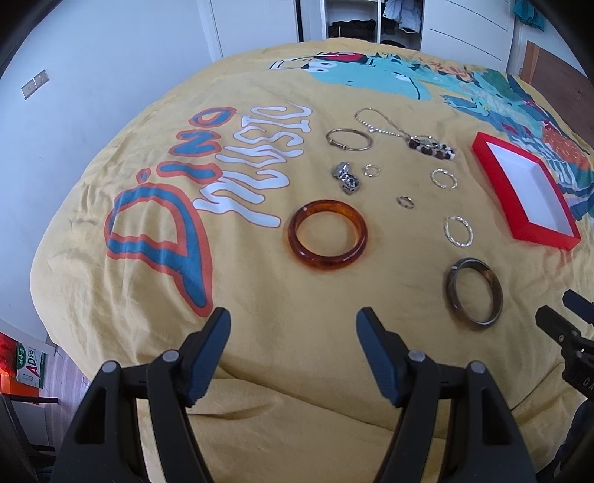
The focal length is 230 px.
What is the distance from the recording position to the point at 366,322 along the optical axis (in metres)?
0.097

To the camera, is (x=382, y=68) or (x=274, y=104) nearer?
(x=274, y=104)

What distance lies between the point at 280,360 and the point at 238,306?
0.057m

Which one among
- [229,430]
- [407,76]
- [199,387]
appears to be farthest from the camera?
[407,76]

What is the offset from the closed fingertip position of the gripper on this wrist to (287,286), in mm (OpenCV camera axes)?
(-5, -4, 59)

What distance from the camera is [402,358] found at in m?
0.070

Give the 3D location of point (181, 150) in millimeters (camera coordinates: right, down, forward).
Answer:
(-184, -163, 315)

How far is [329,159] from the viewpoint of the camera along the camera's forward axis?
278 mm

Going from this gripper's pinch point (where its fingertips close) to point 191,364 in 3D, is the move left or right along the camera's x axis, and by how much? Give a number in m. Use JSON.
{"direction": "left", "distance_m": 0.036}

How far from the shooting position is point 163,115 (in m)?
0.443

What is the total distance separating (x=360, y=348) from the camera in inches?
6.29

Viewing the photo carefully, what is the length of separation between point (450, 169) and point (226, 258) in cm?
32.1

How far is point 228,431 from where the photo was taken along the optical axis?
11.6 cm

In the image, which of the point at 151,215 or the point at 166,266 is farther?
the point at 151,215

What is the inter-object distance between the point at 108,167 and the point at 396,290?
564 mm

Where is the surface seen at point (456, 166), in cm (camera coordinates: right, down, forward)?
(24.6, -12.7, 26.3)

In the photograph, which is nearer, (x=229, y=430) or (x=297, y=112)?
(x=229, y=430)

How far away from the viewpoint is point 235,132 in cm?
32.4

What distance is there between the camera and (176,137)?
1.158 feet

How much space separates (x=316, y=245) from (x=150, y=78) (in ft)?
6.028

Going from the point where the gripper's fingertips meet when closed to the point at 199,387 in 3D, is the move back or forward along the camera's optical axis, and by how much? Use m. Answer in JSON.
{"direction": "back", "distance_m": 0.064}

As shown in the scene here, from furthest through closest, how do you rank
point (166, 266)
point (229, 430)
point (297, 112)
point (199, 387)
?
point (297, 112), point (166, 266), point (229, 430), point (199, 387)

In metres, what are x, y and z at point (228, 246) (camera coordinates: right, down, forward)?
(-0.062, -0.004, 0.210)

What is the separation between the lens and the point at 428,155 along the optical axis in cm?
27.8

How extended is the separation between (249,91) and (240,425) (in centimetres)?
57.1

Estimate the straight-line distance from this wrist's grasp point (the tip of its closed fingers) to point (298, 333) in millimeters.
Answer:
49

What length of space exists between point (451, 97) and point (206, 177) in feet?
2.097
